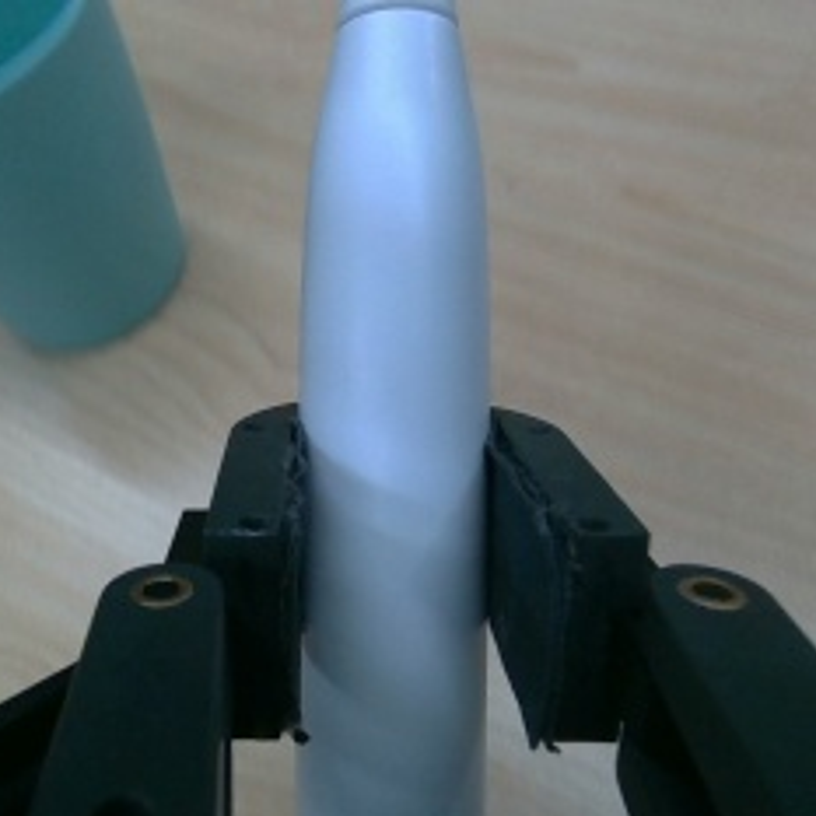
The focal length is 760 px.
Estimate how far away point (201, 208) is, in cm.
27.6
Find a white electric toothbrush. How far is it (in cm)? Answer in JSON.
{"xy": [390, 316], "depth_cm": 9.1}
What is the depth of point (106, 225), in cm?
21.5
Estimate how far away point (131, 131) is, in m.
0.21
